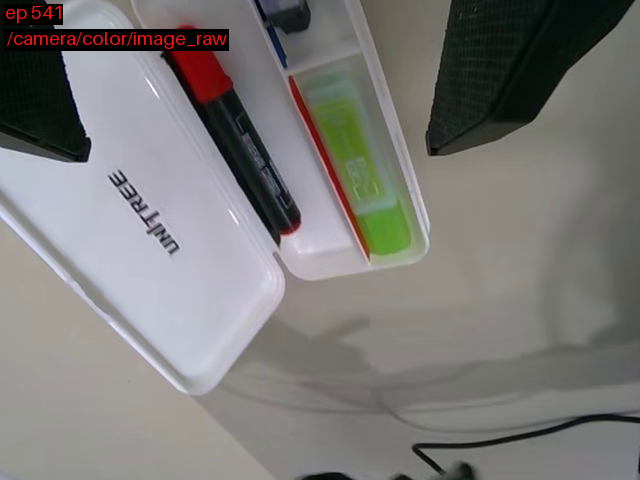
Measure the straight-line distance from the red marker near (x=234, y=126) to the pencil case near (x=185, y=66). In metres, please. 0.036 m
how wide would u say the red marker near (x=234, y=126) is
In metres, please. 0.015 m
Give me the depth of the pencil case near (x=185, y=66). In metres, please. 0.216 m
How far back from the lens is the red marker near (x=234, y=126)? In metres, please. 0.235 m
